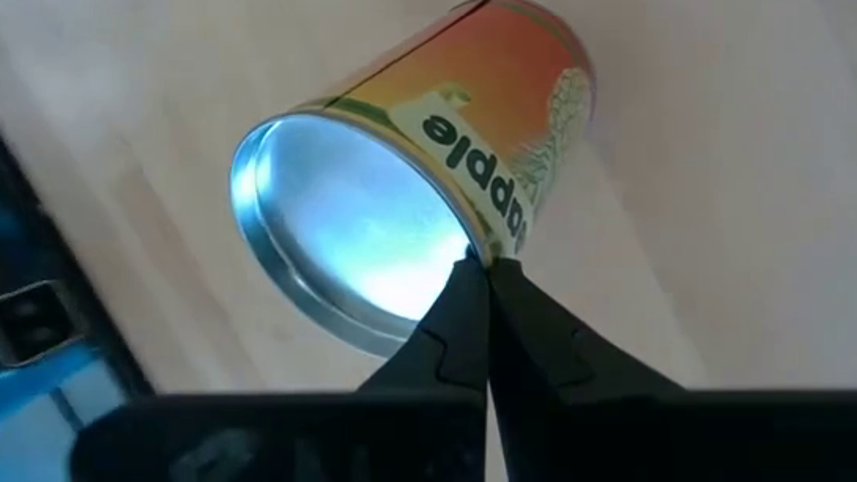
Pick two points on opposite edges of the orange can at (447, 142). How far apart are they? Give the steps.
Physical span: about 11.2 cm
Edges: (275, 278), (577, 41)
Span in the image = sqrt((577 - 275)^2 + (278 - 41)^2) = 384 px
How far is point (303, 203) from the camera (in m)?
0.13
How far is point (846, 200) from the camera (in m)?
0.20
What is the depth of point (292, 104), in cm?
26.6
